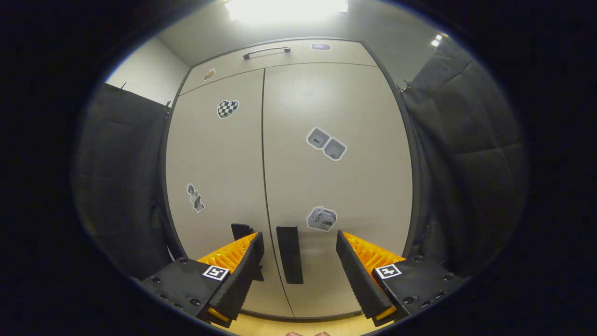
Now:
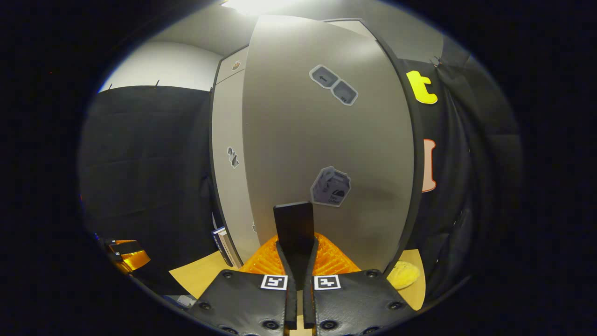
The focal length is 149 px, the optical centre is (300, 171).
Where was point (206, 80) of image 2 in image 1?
[165, 94]
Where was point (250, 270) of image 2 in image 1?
on the gripper
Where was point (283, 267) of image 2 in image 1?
on the gripper
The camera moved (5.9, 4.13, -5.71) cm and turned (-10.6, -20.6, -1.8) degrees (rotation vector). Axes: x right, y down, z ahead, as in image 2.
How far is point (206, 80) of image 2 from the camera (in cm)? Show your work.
Match in image 1: (165, 94)
Lens distortion: too large to triangulate
Depth by eye ≈ 124.8 cm
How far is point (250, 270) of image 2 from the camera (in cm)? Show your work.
Match in image 1: it moves with the camera, so can't triangulate
Depth by eye ≈ 7.2 cm
